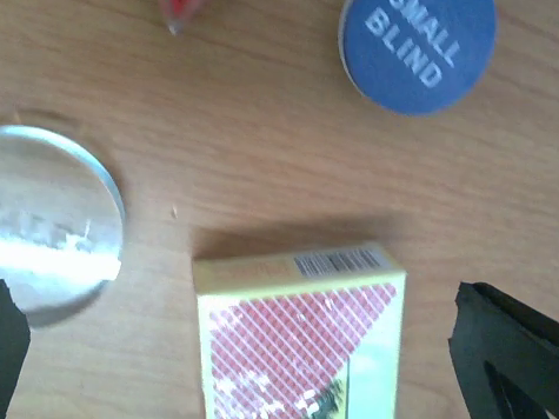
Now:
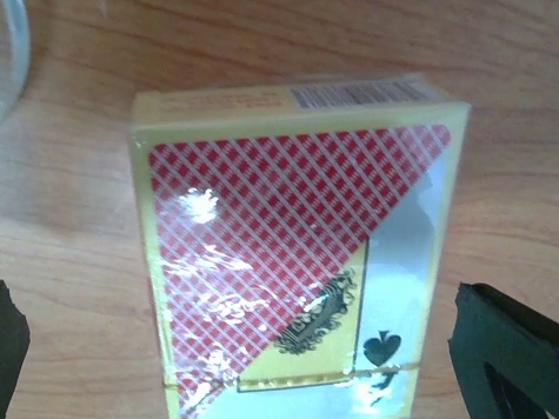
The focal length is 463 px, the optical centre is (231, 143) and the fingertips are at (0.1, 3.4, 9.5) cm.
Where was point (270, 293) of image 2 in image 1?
[285, 399]
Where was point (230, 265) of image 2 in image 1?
[258, 380]
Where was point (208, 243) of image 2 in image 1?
[244, 365]
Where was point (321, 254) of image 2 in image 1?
[318, 370]
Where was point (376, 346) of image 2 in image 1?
out of view
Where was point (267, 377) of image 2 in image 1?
out of view
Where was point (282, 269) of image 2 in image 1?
[293, 381]
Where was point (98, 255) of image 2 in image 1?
[158, 374]
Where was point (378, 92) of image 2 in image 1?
[349, 261]
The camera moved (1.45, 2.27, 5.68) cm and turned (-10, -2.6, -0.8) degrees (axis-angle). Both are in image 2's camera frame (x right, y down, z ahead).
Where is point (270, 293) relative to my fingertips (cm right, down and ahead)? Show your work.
Same point in image 1: (285, 399)
Lens distortion: small
Corrected for the turn = (285, 399) rotated by (10, 2.6, 0.8) degrees = (299, 304)
Shift in x = 299 − 270 = 29 px
Pixels from centre = 299 − 231 = 68 px
Depth = (focal length × move right − pixels from centre × move ahead) / shift = (463 × 1.45 − 68 × 5.68) / 29 = (671.35 − 386.24) / 29 = 285.11 / 29 = 9.8 cm
Right of the camera = (x − centre x) × depth / focal length = (270 − 231) × 9.8 / 463 = 0.8 cm
Down from the camera = (y − centre y) × depth / focal length = (293 − 143) × 9.8 / 463 = 3.2 cm
Offset = (right, down, depth) − fingertips = (0.8, 3.2, 9.8) − (0.1, 3.4, 9.5) = (0.7, -0.2, 0.3) cm
Would the fingertips close on that exact spot? yes
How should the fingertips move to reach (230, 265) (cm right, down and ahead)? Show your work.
Same point in image 1: (258, 380)
Lens distortion: small
Corrected for the turn = (258, 380) rotated by (10, 2.6, 0.8) degrees = (274, 287)
Shift in x = 274 − 230 = 44 px
Pixels from centre = 274 − 231 = 43 px
Depth = (focal length × move right − pixels from centre × move ahead) / shift = (463 × 1.45 − 43 × 5.68) / 44 = (671.35 − 244.24) / 44 = 427.11 / 44 = 9.7 cm
Right of the camera = (x − centre x) × depth / focal length = (230 − 231) × 9.7 / 463 = 0.0 cm
Down from the camera = (y − centre y) × depth / focal length = (265 − 143) × 9.7 / 463 = 2.6 cm
Offset = (right, down, depth) − fingertips = (0.0, 2.6, 9.7) − (0.1, 3.4, 9.5) = (-0.1, -0.8, 0.2) cm
Would the fingertips close on that exact spot? yes
